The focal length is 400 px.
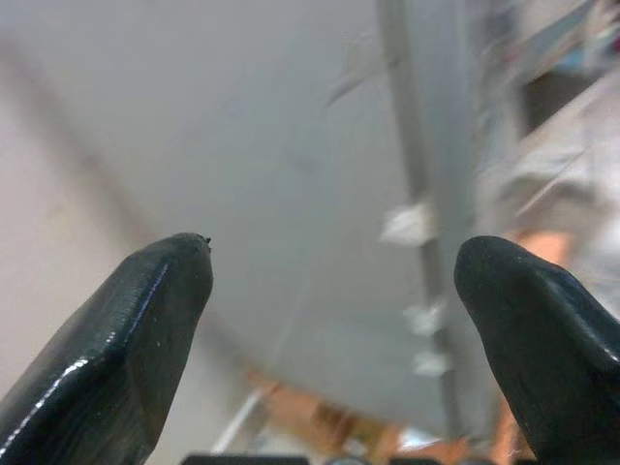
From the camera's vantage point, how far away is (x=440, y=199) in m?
0.284

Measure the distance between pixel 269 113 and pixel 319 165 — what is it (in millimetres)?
55

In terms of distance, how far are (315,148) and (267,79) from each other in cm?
6.0

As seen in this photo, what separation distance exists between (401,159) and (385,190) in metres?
0.033

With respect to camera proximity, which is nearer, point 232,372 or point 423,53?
point 423,53

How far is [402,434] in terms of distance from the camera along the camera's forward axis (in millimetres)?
659

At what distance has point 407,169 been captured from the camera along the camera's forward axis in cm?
27.7

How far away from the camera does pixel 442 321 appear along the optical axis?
1.245 feet

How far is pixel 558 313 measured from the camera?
0.215 feet

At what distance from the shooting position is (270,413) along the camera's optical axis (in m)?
0.907

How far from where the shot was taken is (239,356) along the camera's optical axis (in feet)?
2.716

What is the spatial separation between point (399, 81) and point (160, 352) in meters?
0.216

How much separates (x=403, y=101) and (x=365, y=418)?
0.656m

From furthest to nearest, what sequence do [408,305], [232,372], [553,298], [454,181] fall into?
1. [232,372]
2. [408,305]
3. [454,181]
4. [553,298]

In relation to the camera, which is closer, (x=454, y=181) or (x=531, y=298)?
(x=531, y=298)

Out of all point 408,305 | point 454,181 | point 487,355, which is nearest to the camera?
point 487,355

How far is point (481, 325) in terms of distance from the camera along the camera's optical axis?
9.2 cm

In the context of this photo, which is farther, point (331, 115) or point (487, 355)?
point (331, 115)

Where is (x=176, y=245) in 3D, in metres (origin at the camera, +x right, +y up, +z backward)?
(-0.028, -0.003, -0.082)

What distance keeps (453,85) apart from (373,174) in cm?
8.6

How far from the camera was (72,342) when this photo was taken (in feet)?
0.191

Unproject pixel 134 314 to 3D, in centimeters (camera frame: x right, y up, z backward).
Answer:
(-2.8, -1.3, -6.2)

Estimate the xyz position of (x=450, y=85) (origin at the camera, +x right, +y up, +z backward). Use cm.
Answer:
(8.2, 8.6, -23.0)
